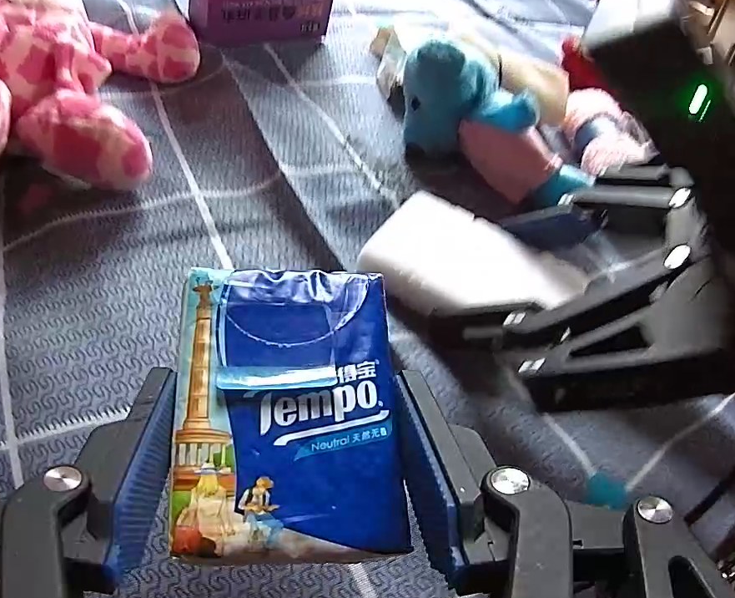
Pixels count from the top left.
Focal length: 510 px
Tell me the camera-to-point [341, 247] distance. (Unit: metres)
0.231
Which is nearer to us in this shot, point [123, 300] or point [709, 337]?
point [709, 337]
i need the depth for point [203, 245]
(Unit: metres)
0.220
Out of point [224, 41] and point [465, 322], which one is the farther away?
point [224, 41]
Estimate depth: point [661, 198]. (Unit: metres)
0.177
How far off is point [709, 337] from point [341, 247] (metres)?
0.160
